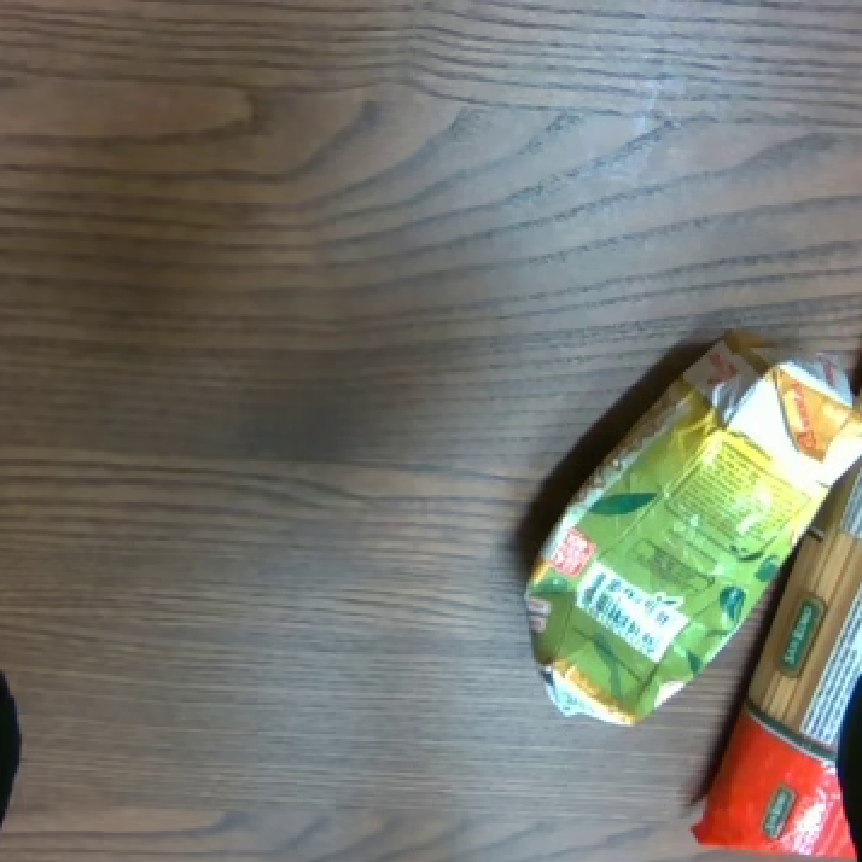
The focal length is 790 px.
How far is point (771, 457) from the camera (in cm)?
23.4
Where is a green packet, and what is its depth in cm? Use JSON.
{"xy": [689, 515], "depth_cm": 24.4}
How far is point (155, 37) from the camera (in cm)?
23.9
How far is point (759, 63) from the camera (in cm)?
24.2
